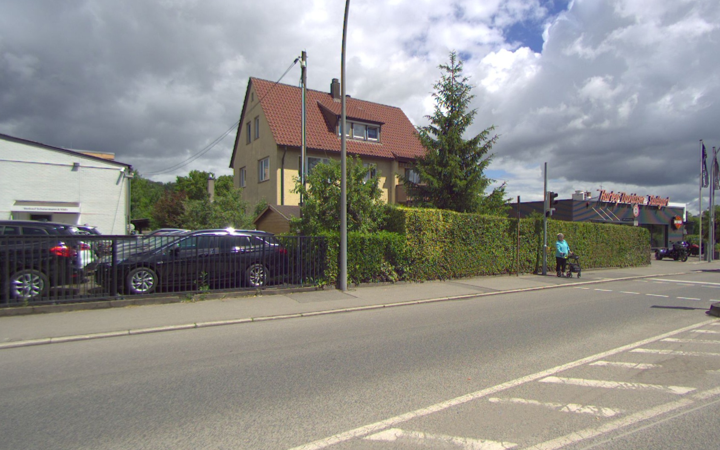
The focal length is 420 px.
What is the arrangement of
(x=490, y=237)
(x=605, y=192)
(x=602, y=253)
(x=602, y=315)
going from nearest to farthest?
1. (x=602, y=315)
2. (x=490, y=237)
3. (x=602, y=253)
4. (x=605, y=192)

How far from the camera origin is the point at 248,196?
1111 inches

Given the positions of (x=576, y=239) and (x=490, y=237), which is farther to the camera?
(x=576, y=239)

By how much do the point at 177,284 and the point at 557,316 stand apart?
9.01 meters

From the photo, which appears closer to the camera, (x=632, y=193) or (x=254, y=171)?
(x=254, y=171)

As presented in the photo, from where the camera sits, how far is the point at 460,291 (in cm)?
1108

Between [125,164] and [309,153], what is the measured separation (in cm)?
1195

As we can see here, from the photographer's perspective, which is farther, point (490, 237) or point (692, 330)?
point (490, 237)

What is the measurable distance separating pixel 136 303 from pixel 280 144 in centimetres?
1637

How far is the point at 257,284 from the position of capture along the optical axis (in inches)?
406

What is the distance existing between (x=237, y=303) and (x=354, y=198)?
175 inches

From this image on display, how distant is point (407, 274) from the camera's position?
41.7 feet

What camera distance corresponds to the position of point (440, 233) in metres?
13.3

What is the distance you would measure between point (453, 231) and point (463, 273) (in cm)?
149

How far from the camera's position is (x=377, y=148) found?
28160 mm

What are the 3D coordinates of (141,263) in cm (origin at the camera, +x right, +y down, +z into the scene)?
(-512, 86, 999)

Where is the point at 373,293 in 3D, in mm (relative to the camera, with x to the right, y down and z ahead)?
(337, 1628, 10381)

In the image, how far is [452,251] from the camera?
13.7m

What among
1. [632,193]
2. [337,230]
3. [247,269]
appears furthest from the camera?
[632,193]

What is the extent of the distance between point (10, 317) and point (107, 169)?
22128mm

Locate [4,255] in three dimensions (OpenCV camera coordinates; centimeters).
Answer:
(-647, 54, 780)

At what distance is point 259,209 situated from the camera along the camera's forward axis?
21699 millimetres

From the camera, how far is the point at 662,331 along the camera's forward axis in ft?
20.9
